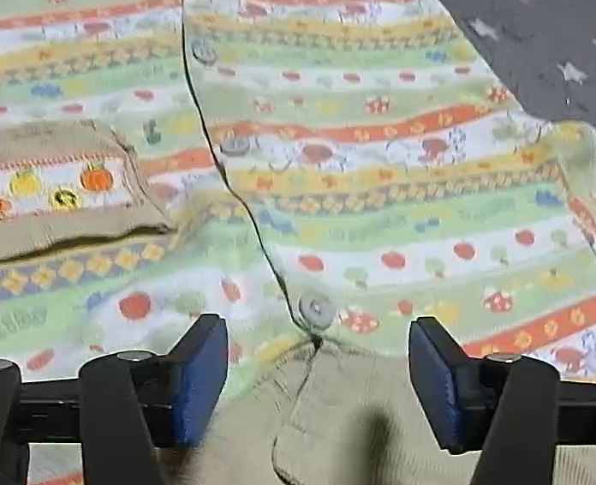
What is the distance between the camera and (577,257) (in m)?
0.267

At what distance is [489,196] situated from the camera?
0.284 m

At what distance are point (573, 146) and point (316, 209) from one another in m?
0.145

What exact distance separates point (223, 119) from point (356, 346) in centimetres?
12.7

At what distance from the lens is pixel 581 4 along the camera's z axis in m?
0.507

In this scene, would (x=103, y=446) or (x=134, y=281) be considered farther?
(x=134, y=281)

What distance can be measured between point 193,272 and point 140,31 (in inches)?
6.97

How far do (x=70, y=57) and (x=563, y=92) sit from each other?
11.80 inches

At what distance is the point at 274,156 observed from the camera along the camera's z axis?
0.270 metres

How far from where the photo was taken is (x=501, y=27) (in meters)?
0.421

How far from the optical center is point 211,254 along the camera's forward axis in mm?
209

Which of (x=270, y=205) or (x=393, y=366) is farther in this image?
(x=270, y=205)

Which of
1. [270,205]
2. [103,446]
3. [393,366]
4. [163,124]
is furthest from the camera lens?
[163,124]

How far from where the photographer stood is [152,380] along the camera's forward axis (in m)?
0.105

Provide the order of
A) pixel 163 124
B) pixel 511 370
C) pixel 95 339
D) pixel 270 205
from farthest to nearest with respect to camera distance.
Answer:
pixel 163 124 → pixel 270 205 → pixel 95 339 → pixel 511 370

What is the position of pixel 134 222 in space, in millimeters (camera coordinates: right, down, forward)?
(-59, -7, 227)

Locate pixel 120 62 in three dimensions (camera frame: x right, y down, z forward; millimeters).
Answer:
(-88, -87, 297)

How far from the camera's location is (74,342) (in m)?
0.182

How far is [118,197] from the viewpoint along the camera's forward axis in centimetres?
24.0

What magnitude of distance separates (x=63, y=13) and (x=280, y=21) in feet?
0.409

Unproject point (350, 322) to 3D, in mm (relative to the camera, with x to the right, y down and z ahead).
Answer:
(18, 27, 214)

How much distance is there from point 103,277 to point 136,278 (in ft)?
0.045

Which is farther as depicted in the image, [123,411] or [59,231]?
[59,231]
